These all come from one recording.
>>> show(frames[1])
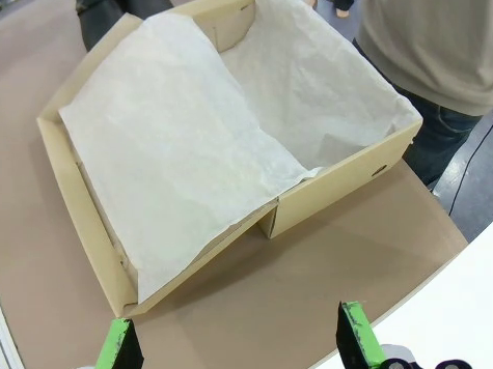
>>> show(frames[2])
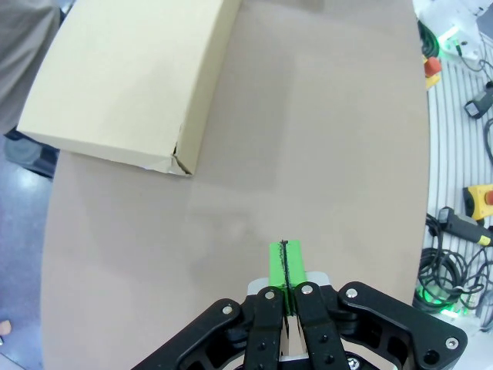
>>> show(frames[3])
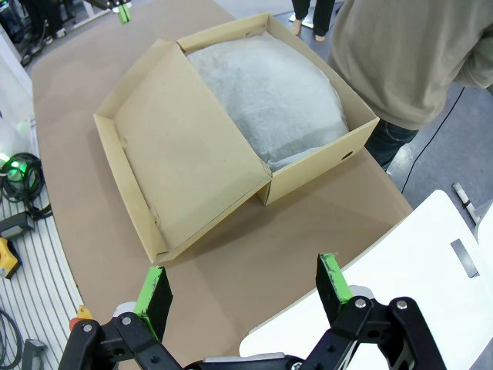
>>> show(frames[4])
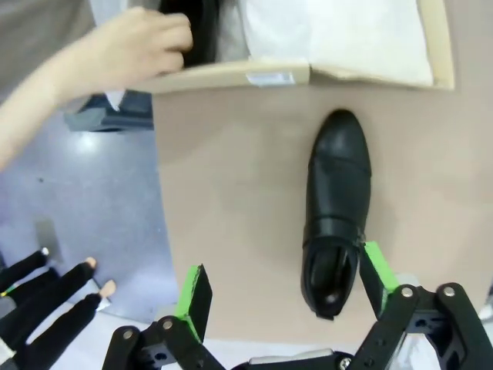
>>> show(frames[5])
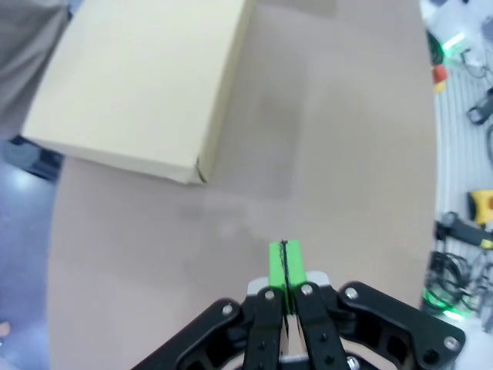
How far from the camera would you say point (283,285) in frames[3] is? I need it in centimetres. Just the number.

40.0

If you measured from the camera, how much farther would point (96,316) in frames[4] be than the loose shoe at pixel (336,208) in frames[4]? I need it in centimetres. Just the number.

143.0

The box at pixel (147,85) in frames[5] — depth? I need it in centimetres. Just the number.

25.1

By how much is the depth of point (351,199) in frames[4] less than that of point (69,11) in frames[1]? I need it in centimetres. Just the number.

43.6

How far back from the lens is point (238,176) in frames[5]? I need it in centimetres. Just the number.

37.4

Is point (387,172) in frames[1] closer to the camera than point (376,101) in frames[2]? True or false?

false

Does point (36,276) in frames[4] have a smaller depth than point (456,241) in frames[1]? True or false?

false

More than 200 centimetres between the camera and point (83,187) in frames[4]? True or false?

false

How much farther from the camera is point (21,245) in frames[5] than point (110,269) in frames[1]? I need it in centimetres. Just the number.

69.9

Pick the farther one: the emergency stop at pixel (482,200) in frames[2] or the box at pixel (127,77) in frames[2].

emergency stop

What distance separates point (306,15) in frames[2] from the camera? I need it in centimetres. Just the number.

41.2

